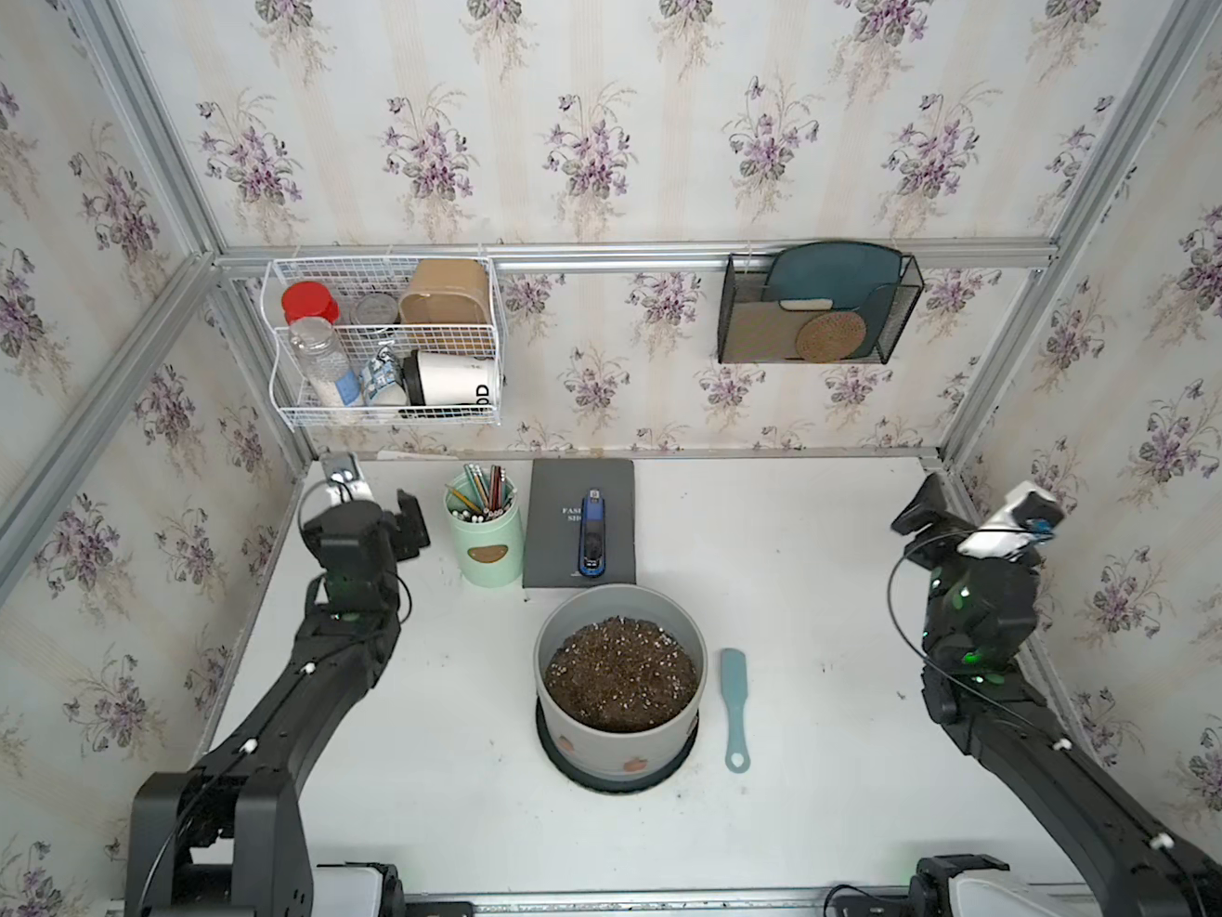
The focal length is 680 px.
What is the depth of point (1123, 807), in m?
0.47
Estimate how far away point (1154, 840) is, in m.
0.45
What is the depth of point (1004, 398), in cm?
114.2
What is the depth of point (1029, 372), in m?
1.07
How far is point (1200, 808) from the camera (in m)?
0.78
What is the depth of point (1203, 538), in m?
0.80
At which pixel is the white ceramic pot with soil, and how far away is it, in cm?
(619, 669), 85.3 cm
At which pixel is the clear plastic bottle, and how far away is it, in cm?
(322, 364), 92.6 cm
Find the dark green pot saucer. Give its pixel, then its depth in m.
(613, 785), 0.834 m
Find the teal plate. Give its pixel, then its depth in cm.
(858, 285), 94.5 cm
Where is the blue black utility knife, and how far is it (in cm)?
(592, 507), 105.8 cm
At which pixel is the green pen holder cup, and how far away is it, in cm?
(487, 525), 92.9 cm
